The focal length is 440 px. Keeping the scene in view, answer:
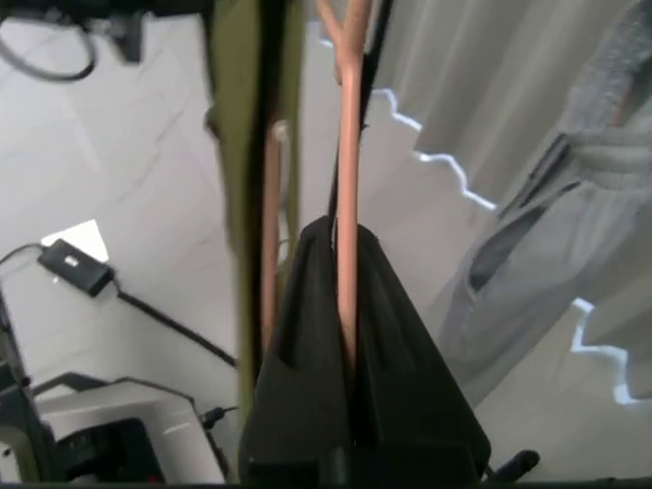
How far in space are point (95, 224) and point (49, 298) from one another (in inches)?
10.64

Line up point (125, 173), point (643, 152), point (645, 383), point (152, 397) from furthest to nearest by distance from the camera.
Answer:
point (125, 173)
point (645, 383)
point (152, 397)
point (643, 152)

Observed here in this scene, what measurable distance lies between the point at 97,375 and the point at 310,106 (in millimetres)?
1218

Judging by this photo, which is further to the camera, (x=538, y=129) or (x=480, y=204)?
(x=480, y=204)

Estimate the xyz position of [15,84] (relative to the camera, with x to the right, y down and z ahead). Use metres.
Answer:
(-1.221, -0.629, 1.631)

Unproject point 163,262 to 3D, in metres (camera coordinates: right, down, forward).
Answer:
(-0.499, 0.055, 1.317)

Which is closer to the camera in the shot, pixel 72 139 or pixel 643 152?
pixel 643 152

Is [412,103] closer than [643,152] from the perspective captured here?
No

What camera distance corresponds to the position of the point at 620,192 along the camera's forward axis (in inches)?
13.81

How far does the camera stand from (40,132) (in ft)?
4.981

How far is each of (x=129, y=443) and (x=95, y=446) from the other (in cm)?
6.7

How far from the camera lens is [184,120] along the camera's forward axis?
165.5cm

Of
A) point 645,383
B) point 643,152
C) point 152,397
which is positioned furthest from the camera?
point 645,383

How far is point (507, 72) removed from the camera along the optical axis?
1.268 m

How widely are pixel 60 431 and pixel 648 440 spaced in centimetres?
142.9

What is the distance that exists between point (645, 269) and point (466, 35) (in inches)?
30.72

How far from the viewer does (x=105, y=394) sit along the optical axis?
88.2 cm

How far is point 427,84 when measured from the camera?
154.7cm

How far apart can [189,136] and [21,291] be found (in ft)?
2.534

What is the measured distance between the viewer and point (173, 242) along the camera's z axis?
1360 millimetres

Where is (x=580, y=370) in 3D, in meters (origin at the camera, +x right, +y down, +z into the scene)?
(0.722, 0.357, 1.284)

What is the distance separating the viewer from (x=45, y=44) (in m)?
1.778

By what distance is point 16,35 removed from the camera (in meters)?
1.781
